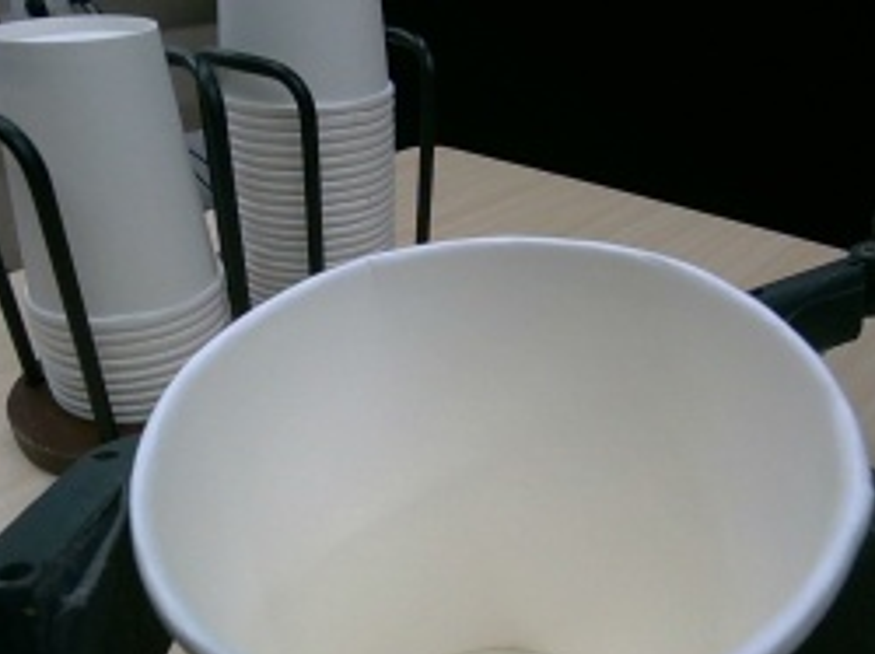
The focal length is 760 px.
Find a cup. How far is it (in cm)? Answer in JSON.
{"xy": [505, 480], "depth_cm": 11.0}
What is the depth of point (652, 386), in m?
0.09
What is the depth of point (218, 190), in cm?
27.0
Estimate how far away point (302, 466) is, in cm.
9.6
